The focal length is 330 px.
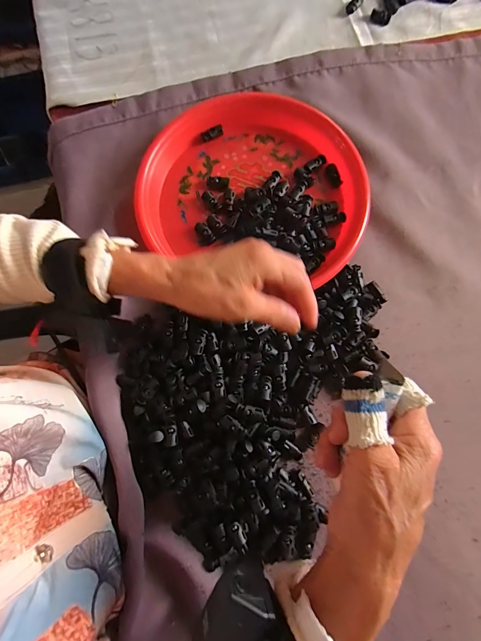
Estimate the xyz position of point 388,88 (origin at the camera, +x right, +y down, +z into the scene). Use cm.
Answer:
(18.6, -29.3, 41.2)

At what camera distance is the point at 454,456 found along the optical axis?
335mm

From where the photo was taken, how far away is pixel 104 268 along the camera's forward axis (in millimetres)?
240

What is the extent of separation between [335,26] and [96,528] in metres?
0.66

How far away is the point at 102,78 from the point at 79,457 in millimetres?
469

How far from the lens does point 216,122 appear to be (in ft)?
1.31

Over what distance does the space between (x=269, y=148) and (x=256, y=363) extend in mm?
271

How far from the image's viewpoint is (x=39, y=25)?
0.46 meters

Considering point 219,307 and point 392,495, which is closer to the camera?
point 392,495

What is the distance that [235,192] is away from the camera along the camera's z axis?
386 millimetres

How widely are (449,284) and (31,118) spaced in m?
0.88

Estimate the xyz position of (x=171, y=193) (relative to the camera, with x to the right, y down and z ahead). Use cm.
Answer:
(-8.2, -15.1, 38.9)

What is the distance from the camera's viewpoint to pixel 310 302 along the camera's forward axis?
262 mm

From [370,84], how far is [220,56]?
0.662 ft

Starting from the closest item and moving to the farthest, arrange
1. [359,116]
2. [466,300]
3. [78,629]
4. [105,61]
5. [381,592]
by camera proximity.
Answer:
1. [381,592]
2. [78,629]
3. [466,300]
4. [359,116]
5. [105,61]

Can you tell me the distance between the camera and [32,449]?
25.3cm

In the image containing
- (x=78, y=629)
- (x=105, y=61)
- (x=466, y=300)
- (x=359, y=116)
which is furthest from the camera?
(x=105, y=61)

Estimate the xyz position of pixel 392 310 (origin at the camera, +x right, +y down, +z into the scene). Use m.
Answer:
(0.170, -0.011, 0.364)

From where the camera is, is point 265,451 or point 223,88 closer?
point 265,451

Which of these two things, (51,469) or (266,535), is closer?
(51,469)

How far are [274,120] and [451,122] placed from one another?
226mm

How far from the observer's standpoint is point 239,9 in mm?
456

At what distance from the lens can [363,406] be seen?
0.641ft
